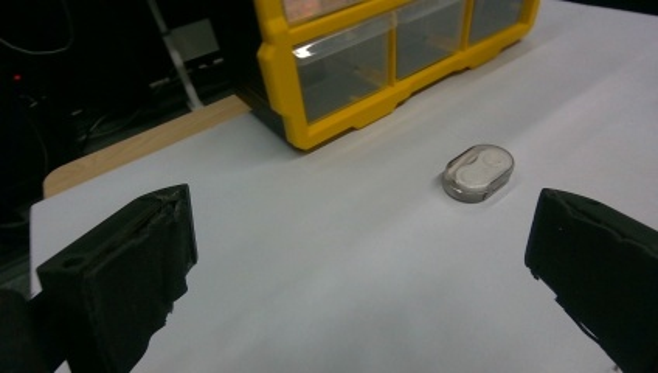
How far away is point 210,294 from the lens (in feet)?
0.781

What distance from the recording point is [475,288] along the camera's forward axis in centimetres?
21.9

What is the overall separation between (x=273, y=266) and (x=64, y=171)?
0.328 m

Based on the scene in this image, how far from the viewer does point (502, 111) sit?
1.177 feet

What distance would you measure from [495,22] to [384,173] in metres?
0.286

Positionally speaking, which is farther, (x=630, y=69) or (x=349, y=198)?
(x=630, y=69)

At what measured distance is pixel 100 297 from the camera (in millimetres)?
56

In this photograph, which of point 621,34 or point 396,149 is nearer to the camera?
point 396,149

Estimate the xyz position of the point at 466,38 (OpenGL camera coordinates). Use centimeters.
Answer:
(16.9, 18.0, -40.6)

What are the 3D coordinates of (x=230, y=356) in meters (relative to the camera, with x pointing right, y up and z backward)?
(-0.059, -0.105, -0.205)

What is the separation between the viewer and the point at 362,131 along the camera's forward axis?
0.360m

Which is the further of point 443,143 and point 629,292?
point 443,143

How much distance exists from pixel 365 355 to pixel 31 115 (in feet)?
4.345

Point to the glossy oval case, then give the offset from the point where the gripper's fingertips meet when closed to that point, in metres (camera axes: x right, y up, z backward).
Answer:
[480,171], offset (0.114, 0.018, -0.160)

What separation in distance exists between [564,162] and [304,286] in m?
0.249

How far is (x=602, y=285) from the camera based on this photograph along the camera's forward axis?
2.72 inches

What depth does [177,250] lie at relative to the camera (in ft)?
0.254

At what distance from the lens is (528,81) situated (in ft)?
1.297
